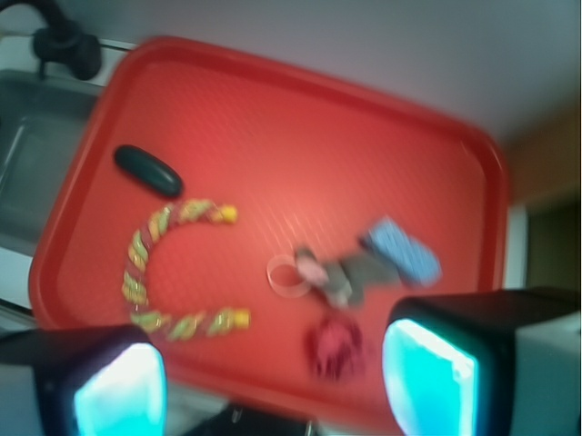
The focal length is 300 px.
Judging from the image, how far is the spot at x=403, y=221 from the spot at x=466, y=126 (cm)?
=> roughly 12.2 cm
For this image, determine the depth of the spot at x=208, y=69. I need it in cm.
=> roughly 29.5 cm
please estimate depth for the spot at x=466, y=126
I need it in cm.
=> roughly 29.4 cm
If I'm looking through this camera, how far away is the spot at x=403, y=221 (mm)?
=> roughly 281 mm
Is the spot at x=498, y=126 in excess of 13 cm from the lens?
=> yes
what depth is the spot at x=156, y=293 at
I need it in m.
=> roughly 0.251 m
